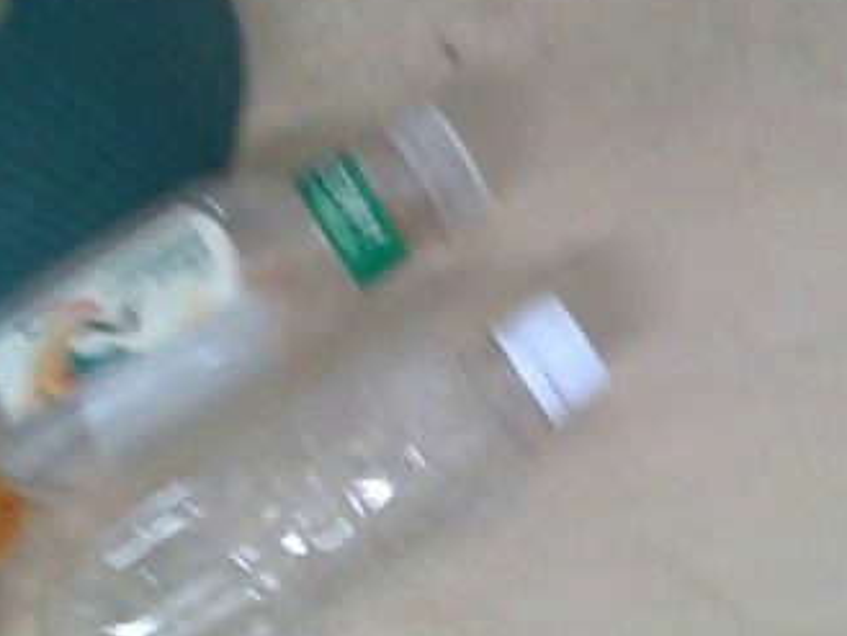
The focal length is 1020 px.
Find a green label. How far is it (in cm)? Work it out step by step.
Pixel: (338, 194)
Edges: (321, 166), (386, 271)
Apparent size = √((386 − 321)² + (271 − 166)²) = 123 px
Physical size ≈ 3.7 cm
Distance = focal length × physical size ÷ apparent size = 1020 × 3.7 ÷ 123 = 30.7 cm
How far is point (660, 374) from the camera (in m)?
0.302
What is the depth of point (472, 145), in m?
0.341
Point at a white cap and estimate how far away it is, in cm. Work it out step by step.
Pixel: (539, 336)
Edges: (520, 310), (587, 405)
Apparent size = √((587 − 520)² + (405 − 310)²) = 116 px
Physical size ≈ 3.2 cm
Distance = focal length × physical size ÷ apparent size = 1020 × 3.2 ÷ 116 = 28.1 cm
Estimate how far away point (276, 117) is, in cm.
36.5
